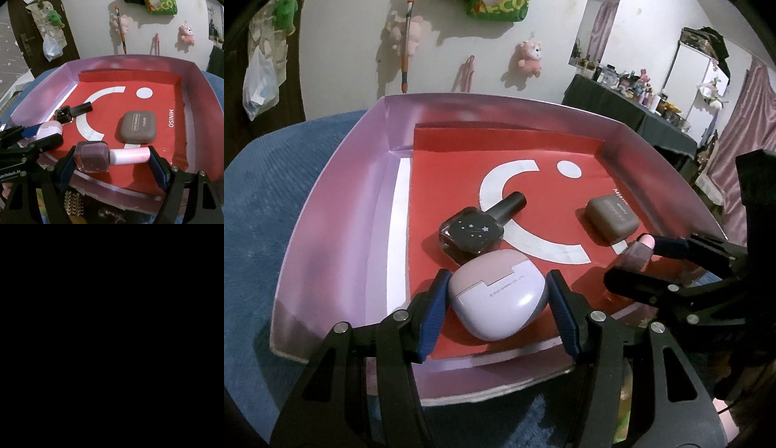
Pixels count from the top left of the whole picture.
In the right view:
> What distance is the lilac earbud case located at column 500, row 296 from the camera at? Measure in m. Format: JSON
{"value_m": 0.095}
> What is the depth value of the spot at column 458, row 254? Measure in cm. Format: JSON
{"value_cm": 13.1}
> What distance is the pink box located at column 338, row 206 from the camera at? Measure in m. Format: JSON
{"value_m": 0.095}
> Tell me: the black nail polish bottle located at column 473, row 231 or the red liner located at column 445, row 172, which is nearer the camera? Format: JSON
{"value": "black nail polish bottle"}
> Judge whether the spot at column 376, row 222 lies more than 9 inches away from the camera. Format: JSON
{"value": false}
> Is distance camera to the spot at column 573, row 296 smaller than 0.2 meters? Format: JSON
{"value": true}
